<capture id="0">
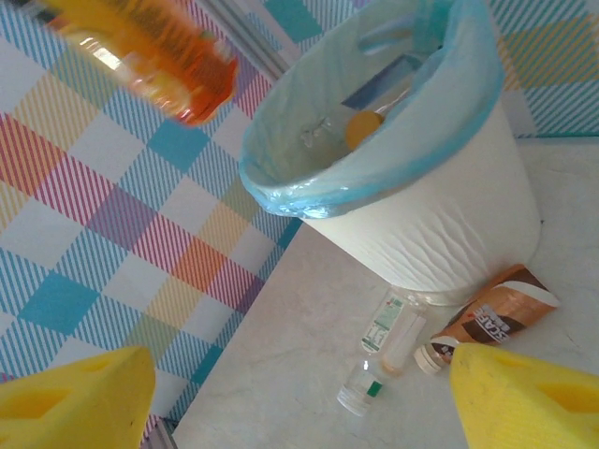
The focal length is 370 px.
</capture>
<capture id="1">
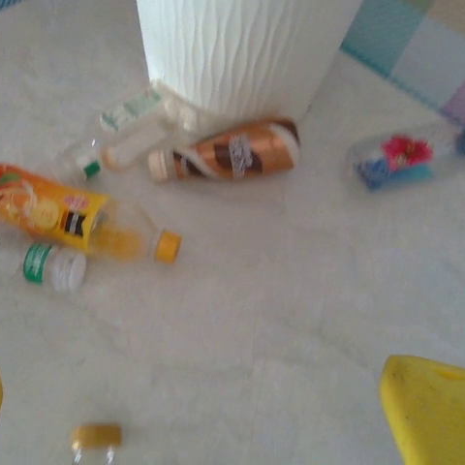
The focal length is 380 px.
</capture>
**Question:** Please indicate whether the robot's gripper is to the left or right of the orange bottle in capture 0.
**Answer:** Right.

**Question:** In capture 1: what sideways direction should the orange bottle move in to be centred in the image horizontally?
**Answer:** Right.

